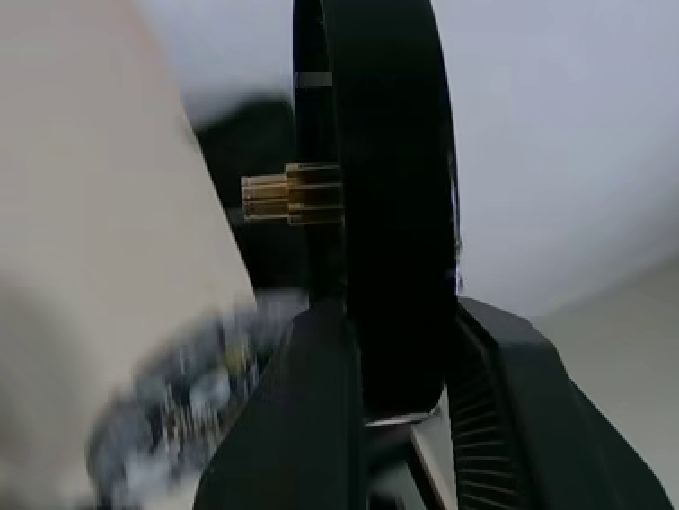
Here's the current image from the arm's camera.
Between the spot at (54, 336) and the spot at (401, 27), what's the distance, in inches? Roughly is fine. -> 10 inches
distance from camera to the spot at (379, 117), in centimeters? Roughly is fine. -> 9 centimeters
